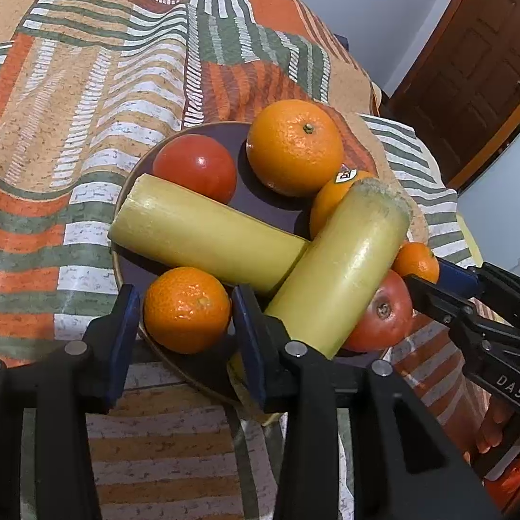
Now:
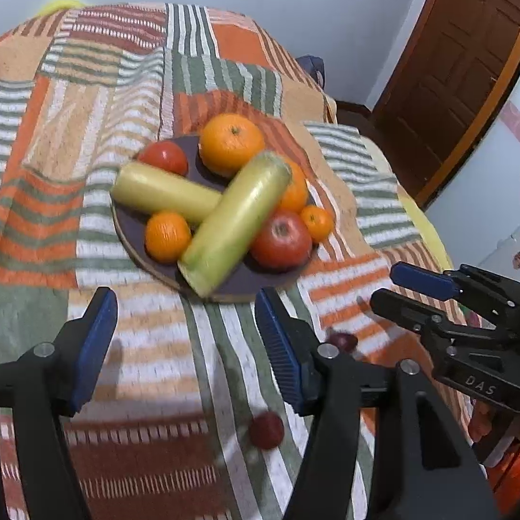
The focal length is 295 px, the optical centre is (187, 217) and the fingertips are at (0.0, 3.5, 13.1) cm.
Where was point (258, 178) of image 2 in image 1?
[368, 229]
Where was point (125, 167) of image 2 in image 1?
[136, 184]
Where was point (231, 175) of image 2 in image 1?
[300, 198]
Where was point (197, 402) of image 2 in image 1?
out of view
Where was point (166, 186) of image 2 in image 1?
[210, 226]
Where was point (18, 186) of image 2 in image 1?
out of view
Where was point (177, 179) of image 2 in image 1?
[223, 210]
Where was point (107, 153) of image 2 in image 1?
[106, 149]
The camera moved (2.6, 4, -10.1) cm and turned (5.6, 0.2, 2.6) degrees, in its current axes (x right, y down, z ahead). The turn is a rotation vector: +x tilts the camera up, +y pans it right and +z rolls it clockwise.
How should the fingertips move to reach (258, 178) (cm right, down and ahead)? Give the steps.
In image 1: (368, 229)
Lens distortion: too large to triangulate
Depth ≈ 20.2 cm
Right of the camera ≈ 5.0 cm
Down from the camera ≈ -2.8 cm
Offset = (right, down, depth) - fingertips = (5.0, -2.8, 20.2) - (0.0, 3.5, 13.1) = (5.0, -6.3, 7.1) cm
Between the fingers? no
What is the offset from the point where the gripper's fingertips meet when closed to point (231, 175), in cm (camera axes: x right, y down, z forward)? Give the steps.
In image 1: (300, 198)
Lens distortion: small
With the camera's turn undone = (300, 198) rotated by (-5.6, -0.2, -2.6) degrees = (298, 222)
Shift in x = 298 - 231 = 67 px
Pixels from centre = 298 - 187 = 111 px
Depth = (focal length · move right - pixels from centre · move ahead) / shift = (295 · 2.6 - 111 · (-10.1)) / 67 = (767 - (-1121.1)) / 67 = 1888.1 / 67 = 28.2 cm
Right of the camera = (x - centre x) · depth / focal length = (231 - 187) · 28.2 / 295 = 4.2 cm
Down from the camera = (y - centre y) · depth / focal length = (175 - 217) · 28.2 / 295 = -4.0 cm
Offset = (right, down, depth) - fingertips = (4.2, -4.0, 28.2) - (0.0, 3.5, 13.1) = (4.2, -7.5, 15.1) cm
Between the fingers? no
